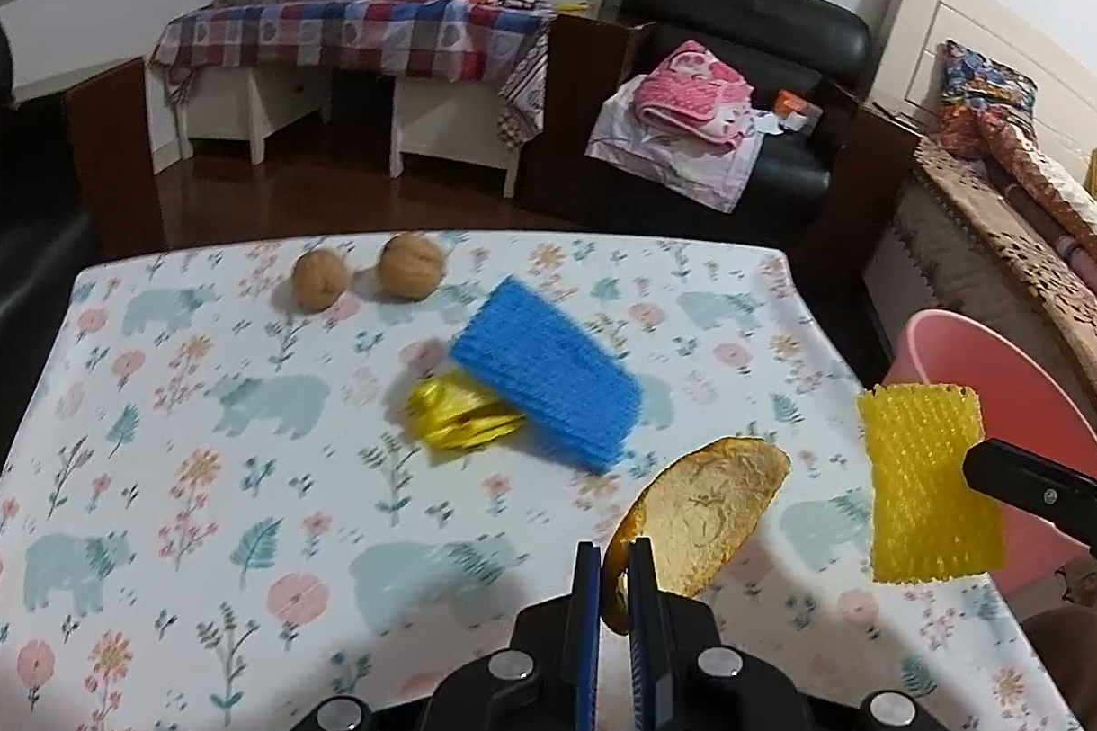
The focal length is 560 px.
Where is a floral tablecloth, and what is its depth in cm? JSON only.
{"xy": [172, 528], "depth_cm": 17.2}
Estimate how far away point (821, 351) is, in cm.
34.9
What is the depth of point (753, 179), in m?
1.195
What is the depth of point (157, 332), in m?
0.234
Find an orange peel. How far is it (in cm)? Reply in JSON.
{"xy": [711, 521], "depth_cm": 14.5}
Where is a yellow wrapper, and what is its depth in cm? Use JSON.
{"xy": [459, 417], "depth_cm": 23.1}
